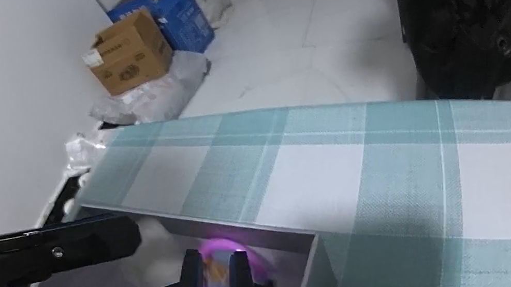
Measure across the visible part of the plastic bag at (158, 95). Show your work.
True span ≈ 43.2 cm
Endpoints: (114, 123), (209, 63)
Span in pixels = √((209 − 114)² + (123 − 63)²) = 112 px
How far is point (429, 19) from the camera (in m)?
0.276
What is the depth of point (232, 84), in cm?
109.8
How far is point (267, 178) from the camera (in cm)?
24.4
